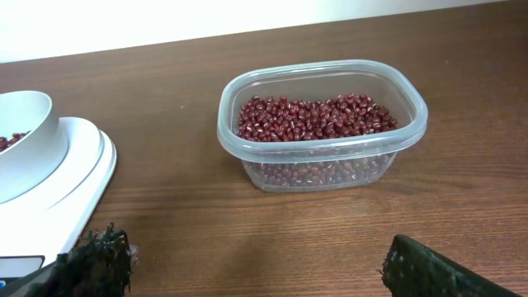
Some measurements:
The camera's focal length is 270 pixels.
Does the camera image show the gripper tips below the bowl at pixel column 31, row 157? Yes
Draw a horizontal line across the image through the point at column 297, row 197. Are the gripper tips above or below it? Below
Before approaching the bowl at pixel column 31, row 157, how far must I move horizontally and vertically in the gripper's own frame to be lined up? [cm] Left 18.7cm, then down 2.6cm
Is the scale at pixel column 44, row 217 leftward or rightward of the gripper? Left
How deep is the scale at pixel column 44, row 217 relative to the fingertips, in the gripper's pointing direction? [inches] About 4.2in
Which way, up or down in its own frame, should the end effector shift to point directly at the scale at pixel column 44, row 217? Down
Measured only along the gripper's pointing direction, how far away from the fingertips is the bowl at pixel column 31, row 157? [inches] About 4.7in
